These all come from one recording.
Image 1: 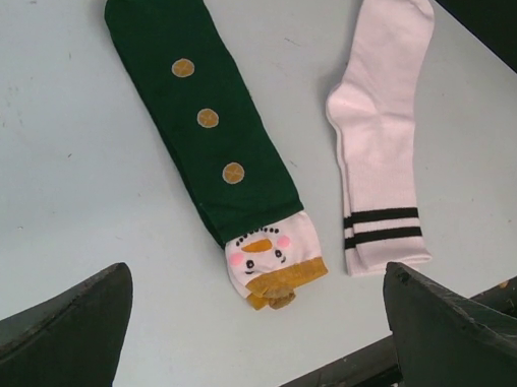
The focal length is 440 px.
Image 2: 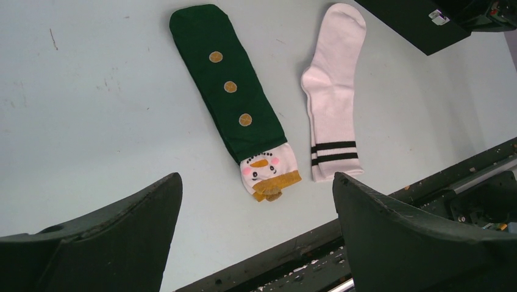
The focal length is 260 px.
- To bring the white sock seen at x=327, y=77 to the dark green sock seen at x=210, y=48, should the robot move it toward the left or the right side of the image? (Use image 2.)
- left
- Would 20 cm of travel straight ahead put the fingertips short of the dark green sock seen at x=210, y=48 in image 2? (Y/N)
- Y
